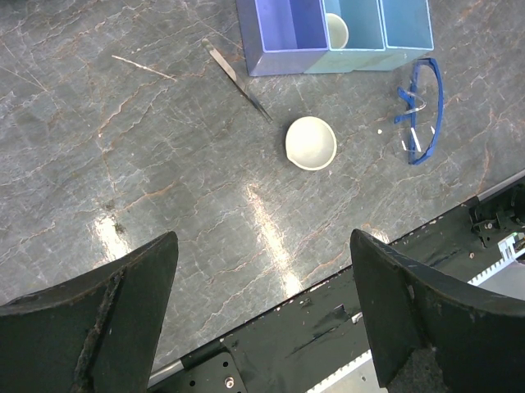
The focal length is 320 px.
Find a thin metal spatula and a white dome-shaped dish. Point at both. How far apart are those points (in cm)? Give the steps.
Thin metal spatula: pixel (241, 85), depth ≈ 38.3 cm
White dome-shaped dish: pixel (310, 138), depth ≈ 39.6 cm
Gap in the image plane ≈ 10.4 cm
Depth gap = 39.6 - 38.3 = 1.3 cm
Total distance = √(gap in the image plane² + depth gap²) = √(10.4² + 1.3²) = 10.5 cm
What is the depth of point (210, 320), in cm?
36.7
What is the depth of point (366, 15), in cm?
37.9
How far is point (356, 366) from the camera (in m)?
0.424
